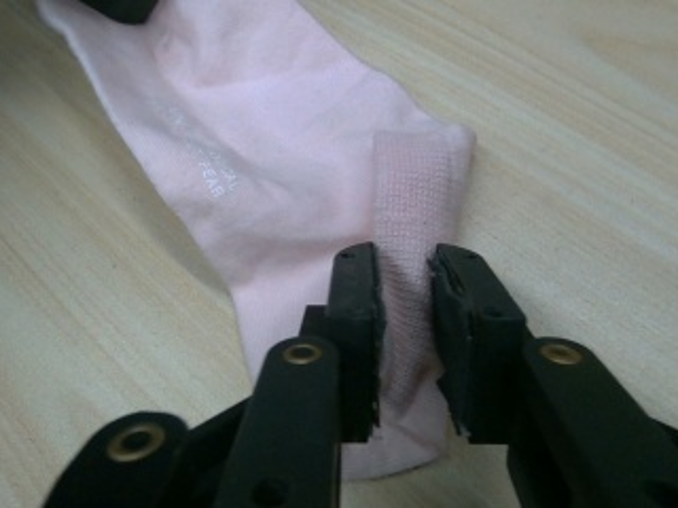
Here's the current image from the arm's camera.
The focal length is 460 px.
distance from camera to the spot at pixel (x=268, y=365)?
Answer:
6.6 centimetres
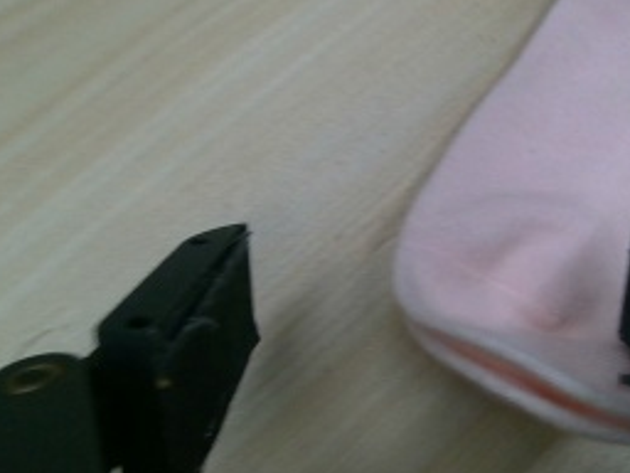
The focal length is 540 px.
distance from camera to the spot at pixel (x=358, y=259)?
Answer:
12.0 centimetres
